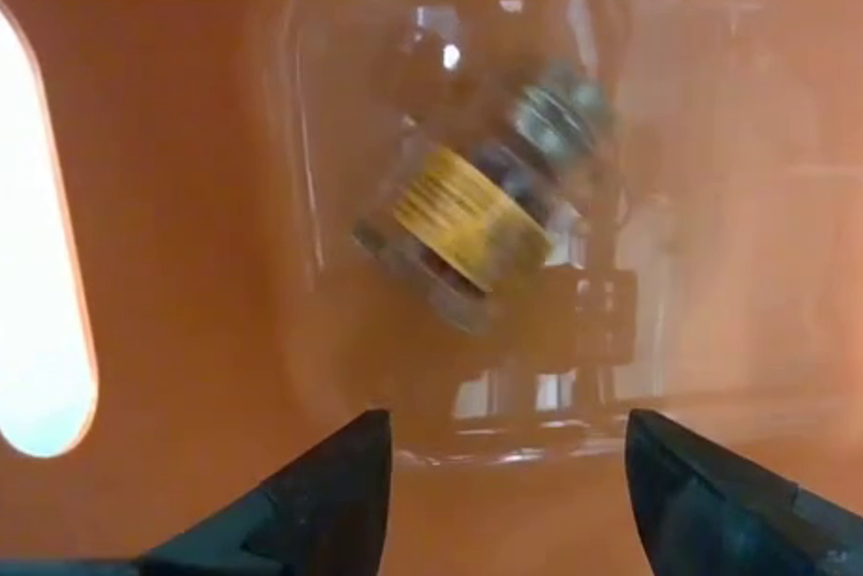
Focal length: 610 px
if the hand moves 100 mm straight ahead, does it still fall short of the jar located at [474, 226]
no
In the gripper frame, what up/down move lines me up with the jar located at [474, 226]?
up 29 mm
